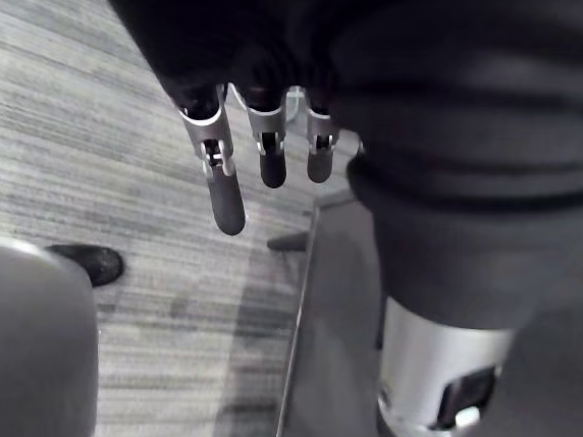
Camera distance of the spot at (497, 238)? Round it. Approx. 6 cm.
camera to the spot at (147, 218) distance pls
Round it. Approx. 55 cm.
distance the spot at (384, 132) and the spot at (497, 238)
Round it. Approx. 3 cm.
I'd like the distance from the camera to the spot at (24, 218). Round it. Approx. 48 cm.
Depth of the spot at (384, 132) from the viewer? Round it. Approx. 6 cm.
When you look at this picture and think about how far things are from the camera, which would you say is nearer, the spot at (390, 262) or the spot at (52, 227)? The spot at (390, 262).
